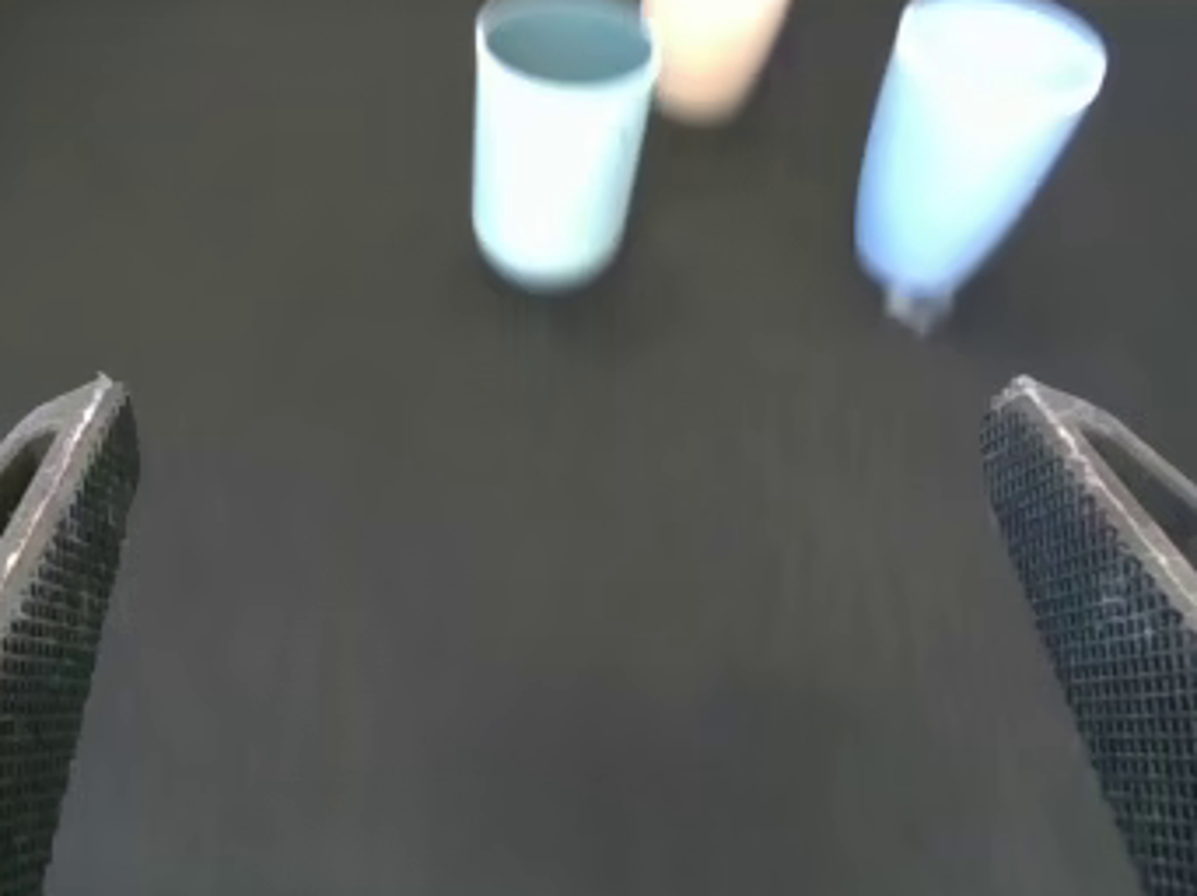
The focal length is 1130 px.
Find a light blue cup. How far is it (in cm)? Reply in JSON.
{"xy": [967, 134], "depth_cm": 42.5}
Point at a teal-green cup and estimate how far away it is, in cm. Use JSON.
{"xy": [561, 134], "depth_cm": 43.6}
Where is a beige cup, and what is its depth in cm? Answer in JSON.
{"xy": [722, 19], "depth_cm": 53.2}
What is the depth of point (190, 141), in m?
0.562
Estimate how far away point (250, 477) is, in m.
0.426
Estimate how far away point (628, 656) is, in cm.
38.0
